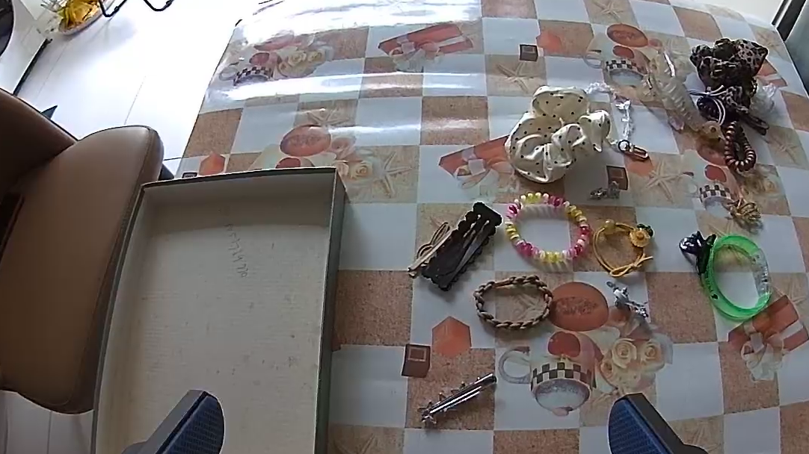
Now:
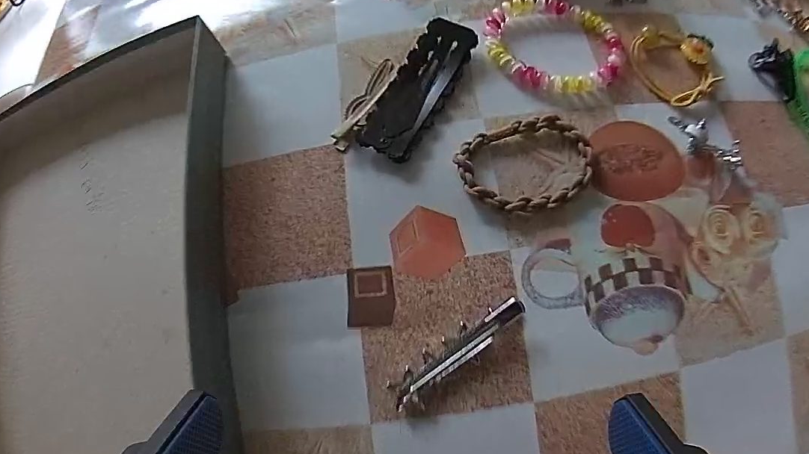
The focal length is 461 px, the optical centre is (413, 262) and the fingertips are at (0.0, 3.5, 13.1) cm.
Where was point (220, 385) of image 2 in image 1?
[324, 395]
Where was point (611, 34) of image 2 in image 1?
[584, 224]
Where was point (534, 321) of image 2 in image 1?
[501, 388]
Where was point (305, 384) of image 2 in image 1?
[371, 401]
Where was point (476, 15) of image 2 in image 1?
[504, 199]
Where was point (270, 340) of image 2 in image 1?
[355, 375]
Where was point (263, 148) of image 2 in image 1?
[365, 263]
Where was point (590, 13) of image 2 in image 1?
[575, 206]
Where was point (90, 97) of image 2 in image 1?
[241, 193]
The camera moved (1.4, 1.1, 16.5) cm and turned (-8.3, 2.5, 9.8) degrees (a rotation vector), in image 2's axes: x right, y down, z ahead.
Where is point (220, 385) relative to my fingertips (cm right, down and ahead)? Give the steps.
Match in image 1: (324, 395)
Lens distortion: too large to triangulate
Estimated depth ≈ 17.5 cm
Right of the camera ≈ -8.0 cm
Down from the camera ≈ 5.1 cm
Offset = (right, down, depth) − fingertips = (-8.0, 5.1, 17.5) − (0.0, 3.5, 13.1) = (-8.0, 1.6, 4.4) cm
Between the fingers? no
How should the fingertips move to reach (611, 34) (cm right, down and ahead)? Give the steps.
Match in image 1: (584, 224)
Lens distortion: too large to triangulate
Estimated depth ≈ 20.4 cm
Right of the camera ≈ 10.4 cm
Down from the camera ≈ -11.9 cm
Offset = (right, down, depth) − fingertips = (10.4, -11.9, 20.4) − (0.0, 3.5, 13.1) = (10.4, -15.4, 7.3) cm
Between the fingers? no
